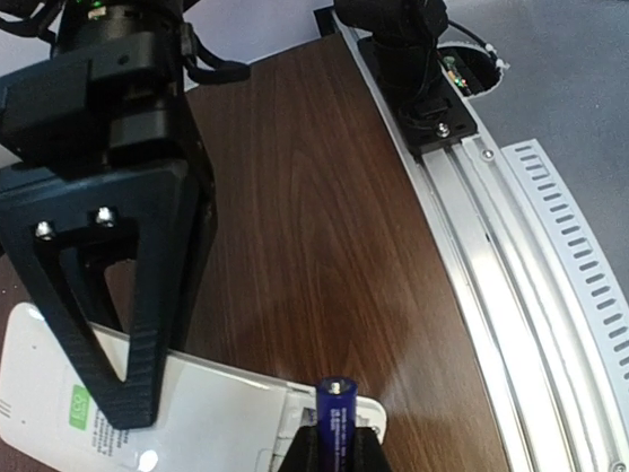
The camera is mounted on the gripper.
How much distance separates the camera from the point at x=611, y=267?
That's 23.2 centimeters.
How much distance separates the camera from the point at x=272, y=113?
That's 41.6 centimeters.
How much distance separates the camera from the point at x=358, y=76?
That's 40.7 centimeters.
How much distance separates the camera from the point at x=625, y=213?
That's 24.5 centimeters.
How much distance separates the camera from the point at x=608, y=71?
That's 31.4 centimeters.
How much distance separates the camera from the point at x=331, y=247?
That's 31.4 centimeters.
